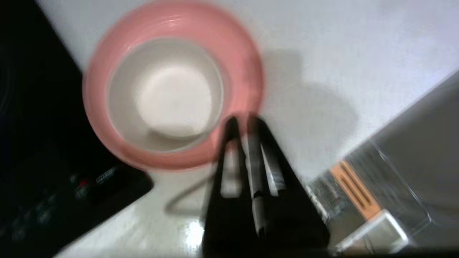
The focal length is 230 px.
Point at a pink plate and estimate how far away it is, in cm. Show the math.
Location: (108, 72)
Edge pixels: (111, 151), (234, 19)
Span in pixels = √((234 − 111)² + (151 − 19)²) = 180 px
Physical span ≈ 20.2 cm
Distance from the camera = focal length × physical span / span in pixels = 230 × 20.2 / 180 = 25.8 cm
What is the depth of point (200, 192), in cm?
26.4
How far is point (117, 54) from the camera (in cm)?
26.9
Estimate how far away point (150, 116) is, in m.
0.280
